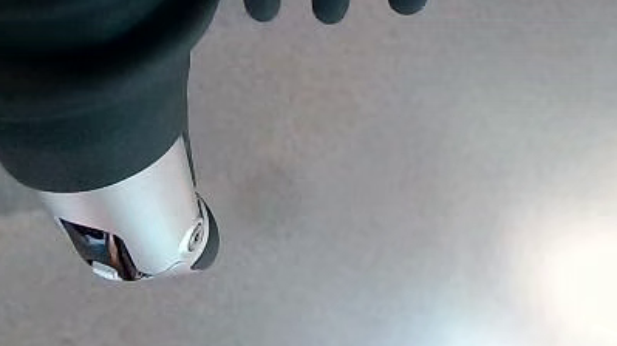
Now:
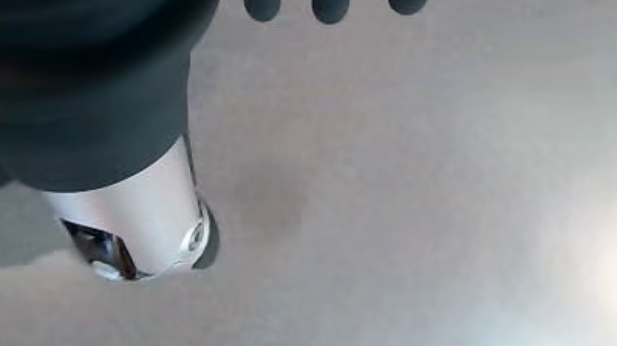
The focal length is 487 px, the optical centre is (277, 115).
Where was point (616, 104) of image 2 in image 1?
[609, 106]
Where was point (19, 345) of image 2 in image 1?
[2, 256]
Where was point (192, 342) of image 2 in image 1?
[175, 275]
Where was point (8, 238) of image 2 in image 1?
hidden
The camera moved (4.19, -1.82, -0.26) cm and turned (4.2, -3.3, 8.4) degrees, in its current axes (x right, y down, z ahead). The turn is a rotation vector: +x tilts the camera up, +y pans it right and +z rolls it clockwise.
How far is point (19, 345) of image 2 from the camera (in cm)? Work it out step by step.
Match in image 1: (2, 256)
Lens distortion: small
Corrected for the turn = (2, 256) rotated by (-4.2, 3.3, -8.4) degrees = (57, 328)
Parallax in x = 57 - 19 = 38 px
Pixels from centre = 57 - 277 = -220 px
Depth = (focal length · move right - pixels from centre · move ahead) / parallax = (487 · 4.19 - (-220) · (-0.26)) / 38 = (2040.53 - 57.2) / 38 = 1983.33 / 38 = 52.2 cm
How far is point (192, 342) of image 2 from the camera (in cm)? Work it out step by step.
Match in image 1: (175, 275)
Lens distortion: small
Corrected for the turn = (175, 275) rotated by (-4.2, 3.3, -8.4) degrees = (229, 325)
Parallax in x = 229 - 192 = 37 px
Pixels from centre = 229 - 277 = -48 px
Depth = (focal length · move right - pixels from centre · move ahead) / parallax = (487 · 4.19 - (-48) · (-0.26)) / 37 = (2040.53 - 12.48) / 37 = 2028.05 / 37 = 54.8 cm
